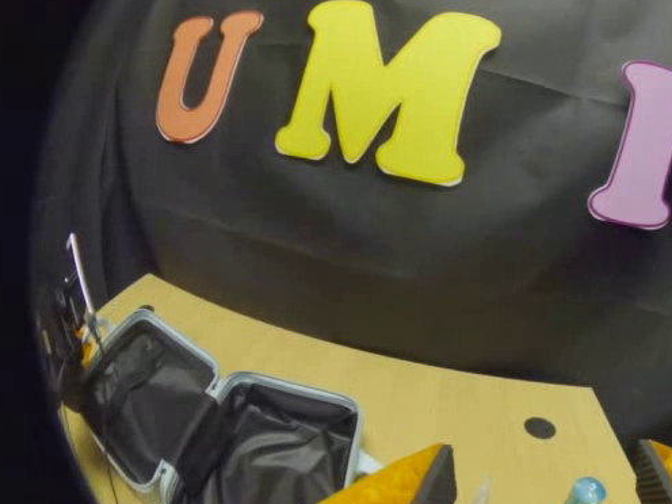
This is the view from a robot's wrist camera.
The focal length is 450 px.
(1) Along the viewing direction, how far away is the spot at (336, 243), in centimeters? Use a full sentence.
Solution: From the lens, the spot at (336, 243) is about 78.1 centimeters away.
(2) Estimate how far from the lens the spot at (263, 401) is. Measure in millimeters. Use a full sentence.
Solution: The range from the camera to the spot at (263, 401) is 600 millimeters.
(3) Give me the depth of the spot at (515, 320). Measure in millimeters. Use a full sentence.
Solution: Relative to the camera, the spot at (515, 320) sits at a depth of 715 millimeters.
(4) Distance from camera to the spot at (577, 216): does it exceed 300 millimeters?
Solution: yes
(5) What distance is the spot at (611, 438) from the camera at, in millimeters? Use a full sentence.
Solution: The spot at (611, 438) is at a depth of 570 millimeters.
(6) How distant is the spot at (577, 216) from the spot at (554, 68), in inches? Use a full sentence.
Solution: Measured in 3D, the distance from the spot at (554, 68) to the spot at (577, 216) is 11.0 inches.
